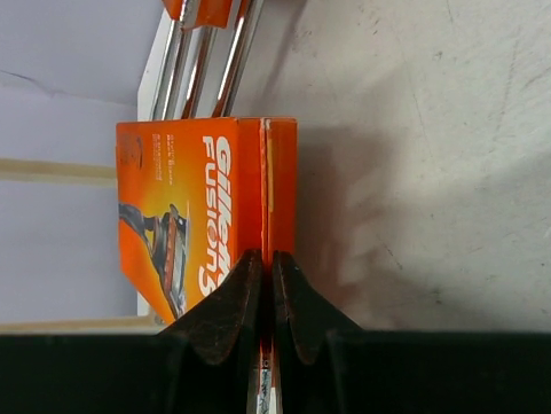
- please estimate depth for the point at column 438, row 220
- 4.9 in
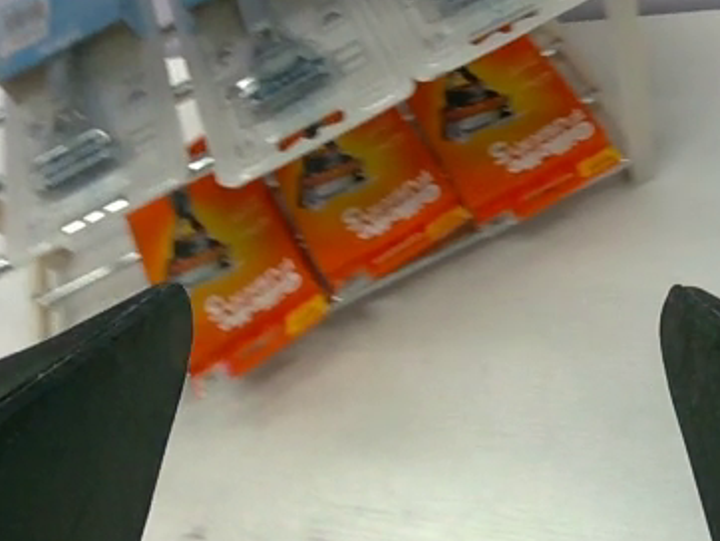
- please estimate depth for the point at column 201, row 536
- 20.0 in
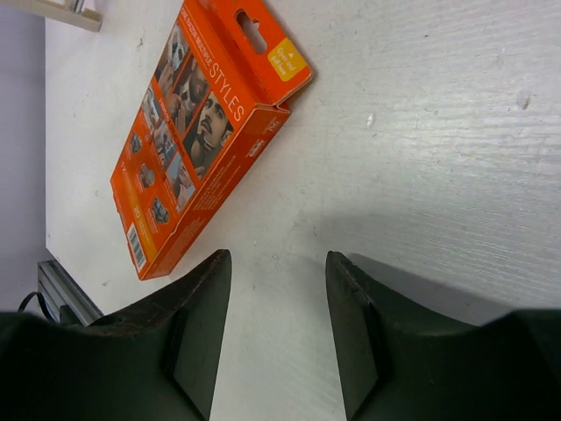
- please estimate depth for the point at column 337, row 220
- 6.1 in
